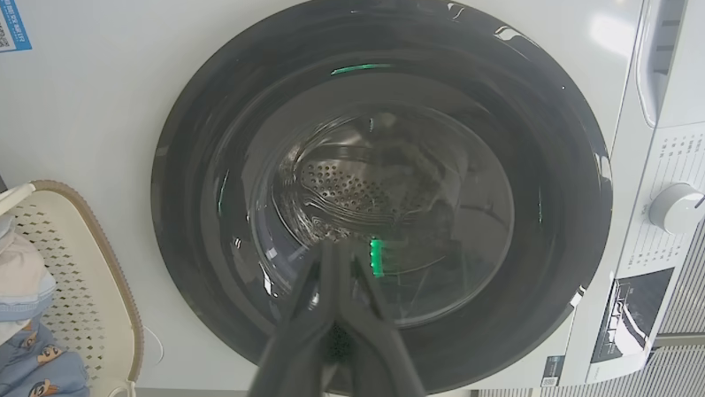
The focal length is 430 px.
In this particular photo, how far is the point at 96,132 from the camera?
1.514ft

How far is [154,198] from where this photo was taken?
0.46 metres

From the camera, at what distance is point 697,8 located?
381mm

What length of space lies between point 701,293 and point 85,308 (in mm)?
2033

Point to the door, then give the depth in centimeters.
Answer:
(197, 158), 43.9 centimeters

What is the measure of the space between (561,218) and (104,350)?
57.3 cm

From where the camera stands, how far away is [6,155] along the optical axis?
48.2 centimetres

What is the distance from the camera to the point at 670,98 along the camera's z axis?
42.0 cm

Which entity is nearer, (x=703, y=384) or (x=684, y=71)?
(x=684, y=71)

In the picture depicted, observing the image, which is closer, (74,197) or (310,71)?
(310,71)

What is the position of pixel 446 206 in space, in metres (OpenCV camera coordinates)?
(0.112, 0.010, 0.521)

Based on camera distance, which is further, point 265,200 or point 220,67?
point 265,200

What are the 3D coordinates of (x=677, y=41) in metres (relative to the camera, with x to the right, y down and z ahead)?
(0.297, -0.144, 0.394)

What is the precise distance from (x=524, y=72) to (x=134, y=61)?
14.45 inches

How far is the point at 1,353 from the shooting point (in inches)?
16.89

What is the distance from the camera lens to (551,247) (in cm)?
46.7

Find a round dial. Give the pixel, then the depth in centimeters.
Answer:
(678, 209), 46.1 centimeters

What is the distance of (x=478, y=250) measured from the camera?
518 millimetres

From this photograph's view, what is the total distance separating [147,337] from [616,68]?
653 millimetres
